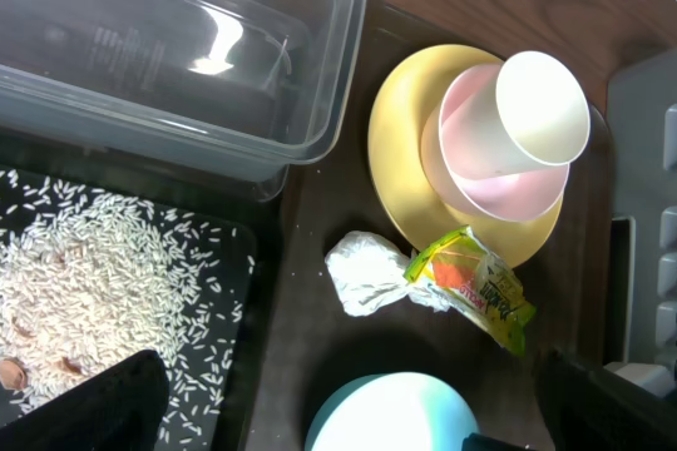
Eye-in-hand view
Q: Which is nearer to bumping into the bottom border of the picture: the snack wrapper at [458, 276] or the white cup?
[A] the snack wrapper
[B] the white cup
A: A
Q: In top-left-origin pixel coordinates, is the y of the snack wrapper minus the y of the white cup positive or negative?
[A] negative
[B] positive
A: B
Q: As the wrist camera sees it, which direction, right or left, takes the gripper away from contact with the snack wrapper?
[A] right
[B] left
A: B
